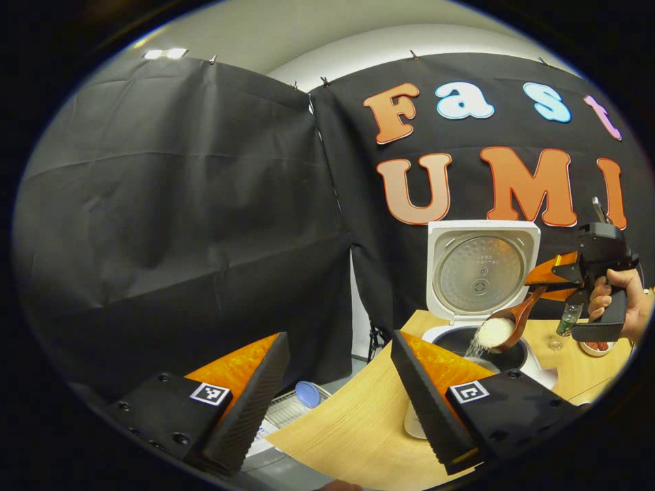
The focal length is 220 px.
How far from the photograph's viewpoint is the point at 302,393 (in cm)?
99.0

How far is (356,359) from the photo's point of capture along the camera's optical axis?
1.375 m

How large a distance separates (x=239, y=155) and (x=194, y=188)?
0.229 meters

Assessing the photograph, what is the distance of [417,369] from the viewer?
0.288 ft

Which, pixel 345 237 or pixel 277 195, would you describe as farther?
pixel 345 237

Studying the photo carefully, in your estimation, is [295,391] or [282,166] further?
[295,391]

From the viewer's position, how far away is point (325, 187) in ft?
3.403

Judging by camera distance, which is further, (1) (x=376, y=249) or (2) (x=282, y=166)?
(1) (x=376, y=249)

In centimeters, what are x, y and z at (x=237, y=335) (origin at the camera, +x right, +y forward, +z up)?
(-29.3, 60.9, -33.1)

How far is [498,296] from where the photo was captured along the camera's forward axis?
1.182 ft

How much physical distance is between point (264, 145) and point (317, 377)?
4.730 ft

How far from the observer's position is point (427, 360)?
0.097 m

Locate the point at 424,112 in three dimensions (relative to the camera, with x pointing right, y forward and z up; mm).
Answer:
(401, 692, 643)

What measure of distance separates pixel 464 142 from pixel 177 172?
974mm

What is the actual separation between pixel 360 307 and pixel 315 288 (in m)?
0.418

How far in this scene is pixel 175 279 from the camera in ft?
1.528

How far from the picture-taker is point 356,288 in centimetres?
119.2
